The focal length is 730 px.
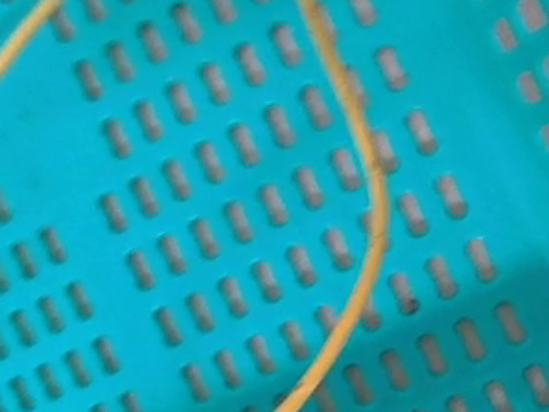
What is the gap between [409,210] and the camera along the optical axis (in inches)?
6.33

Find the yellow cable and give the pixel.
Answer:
(376, 210)

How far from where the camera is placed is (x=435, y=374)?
160mm

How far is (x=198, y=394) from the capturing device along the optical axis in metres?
0.17

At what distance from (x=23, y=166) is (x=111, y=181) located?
0.078 ft

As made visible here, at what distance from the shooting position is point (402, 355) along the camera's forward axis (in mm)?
161

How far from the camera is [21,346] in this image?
0.18 meters

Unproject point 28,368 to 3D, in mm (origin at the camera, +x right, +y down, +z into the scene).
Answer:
(-63, 42, 181)

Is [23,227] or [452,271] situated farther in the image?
[23,227]

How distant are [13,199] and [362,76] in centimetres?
9.0

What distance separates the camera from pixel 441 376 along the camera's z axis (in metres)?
0.16

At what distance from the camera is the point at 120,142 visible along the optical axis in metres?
0.17

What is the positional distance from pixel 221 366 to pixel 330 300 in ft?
0.10

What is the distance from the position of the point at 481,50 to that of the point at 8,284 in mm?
124

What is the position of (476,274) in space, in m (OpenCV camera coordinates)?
(0.043, 0.015, 0.157)

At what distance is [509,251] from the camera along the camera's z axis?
15.4 centimetres
